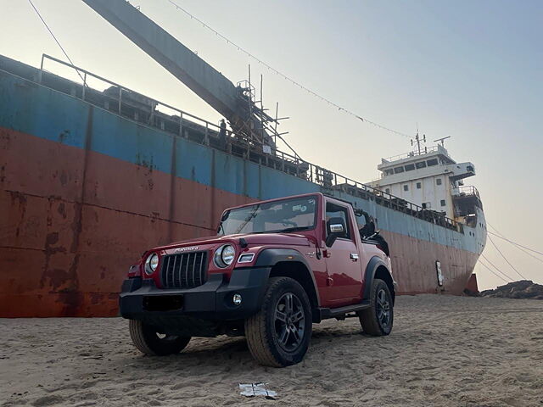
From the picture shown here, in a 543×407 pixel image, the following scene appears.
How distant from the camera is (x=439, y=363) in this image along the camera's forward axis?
407 cm

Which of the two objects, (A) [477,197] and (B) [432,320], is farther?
(A) [477,197]

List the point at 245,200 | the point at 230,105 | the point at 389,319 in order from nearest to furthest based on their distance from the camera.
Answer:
the point at 389,319
the point at 245,200
the point at 230,105

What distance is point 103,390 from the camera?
10.5ft

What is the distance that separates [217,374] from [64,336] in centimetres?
350

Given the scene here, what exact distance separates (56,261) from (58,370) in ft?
17.4

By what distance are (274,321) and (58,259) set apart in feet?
21.9

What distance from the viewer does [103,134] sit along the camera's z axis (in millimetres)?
10422

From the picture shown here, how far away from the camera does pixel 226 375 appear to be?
3.70 metres

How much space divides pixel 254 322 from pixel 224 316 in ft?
1.04

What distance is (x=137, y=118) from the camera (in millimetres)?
12711

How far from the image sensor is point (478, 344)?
511cm

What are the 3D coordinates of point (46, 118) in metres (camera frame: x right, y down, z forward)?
(-5.44, -2.06, 9.25)

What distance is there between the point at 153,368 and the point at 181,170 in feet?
29.0

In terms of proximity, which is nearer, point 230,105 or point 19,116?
point 19,116

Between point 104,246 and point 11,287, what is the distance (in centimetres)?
220

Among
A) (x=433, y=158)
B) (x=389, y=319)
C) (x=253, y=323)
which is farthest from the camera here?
(x=433, y=158)

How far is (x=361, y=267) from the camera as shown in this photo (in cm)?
573

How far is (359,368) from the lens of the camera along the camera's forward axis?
394 cm

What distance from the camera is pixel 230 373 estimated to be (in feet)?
12.3

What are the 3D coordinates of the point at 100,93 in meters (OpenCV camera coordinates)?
(-5.26, -3.38, 11.79)

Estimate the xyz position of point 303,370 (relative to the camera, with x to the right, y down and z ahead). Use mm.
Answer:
(317, 1671, 3822)

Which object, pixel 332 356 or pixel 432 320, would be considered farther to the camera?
pixel 432 320
